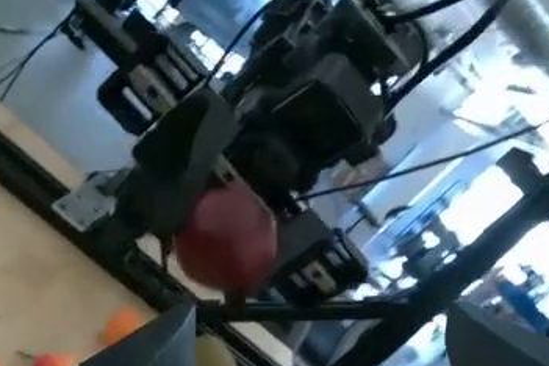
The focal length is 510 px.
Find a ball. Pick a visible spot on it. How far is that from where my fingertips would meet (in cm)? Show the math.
Where the fingertips would meet: at (321, 320), depth ≈ 11.0 cm
Ball: at (227, 238), depth ≈ 21.7 cm
Forward = object depth - fingertip depth = 21.7 - 11.0 = 10.7 cm
Right of the fingertips ≈ -3.0 cm
Down from the fingertips ≈ -1.6 cm
Distance = √(forward² + right² + down²) = √(10.7² + (-3.0)² + (-1.6)²) = 11.2 cm
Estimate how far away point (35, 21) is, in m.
3.95
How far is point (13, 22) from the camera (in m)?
3.60
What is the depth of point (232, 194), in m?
0.23
